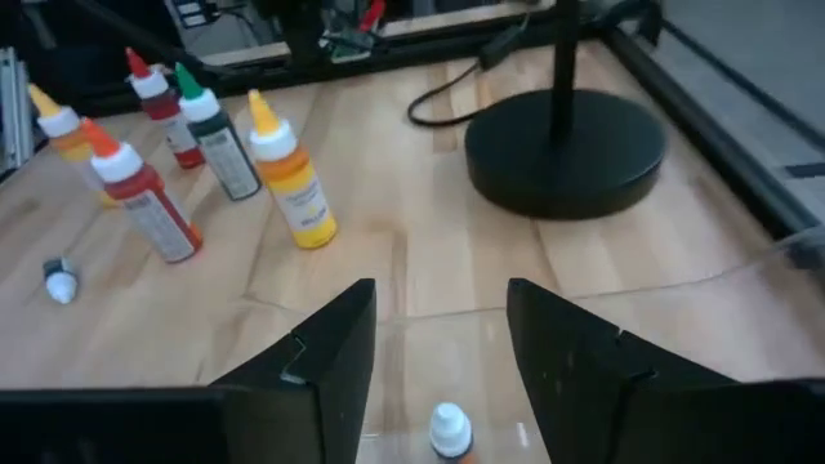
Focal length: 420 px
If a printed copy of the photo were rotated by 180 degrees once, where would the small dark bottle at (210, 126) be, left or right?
Right
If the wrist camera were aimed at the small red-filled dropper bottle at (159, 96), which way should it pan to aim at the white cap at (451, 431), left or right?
Right
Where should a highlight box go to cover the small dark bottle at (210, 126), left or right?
Left
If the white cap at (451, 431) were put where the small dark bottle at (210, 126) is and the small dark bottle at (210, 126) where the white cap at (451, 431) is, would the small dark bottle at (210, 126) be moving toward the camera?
Yes
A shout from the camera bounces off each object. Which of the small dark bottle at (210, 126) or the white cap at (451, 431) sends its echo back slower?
The small dark bottle
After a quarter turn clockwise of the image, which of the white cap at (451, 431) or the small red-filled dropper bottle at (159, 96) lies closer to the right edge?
The small red-filled dropper bottle
